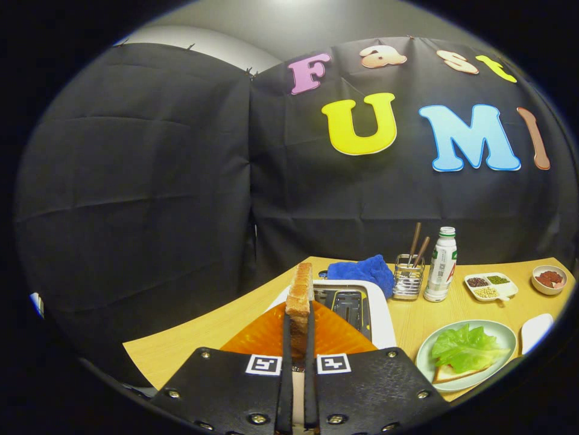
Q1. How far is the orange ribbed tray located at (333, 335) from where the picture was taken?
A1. It's roughly 8.6cm from the lens.

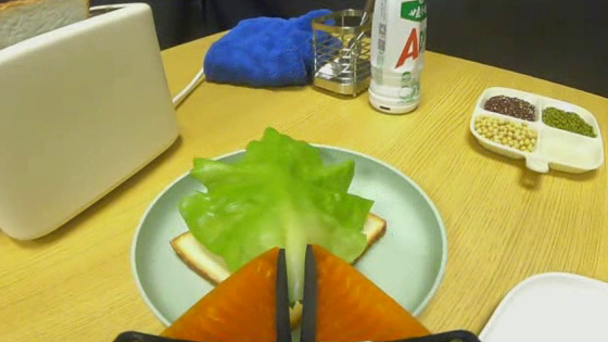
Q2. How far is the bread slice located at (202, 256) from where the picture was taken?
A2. It's roughly 21.1cm from the lens.

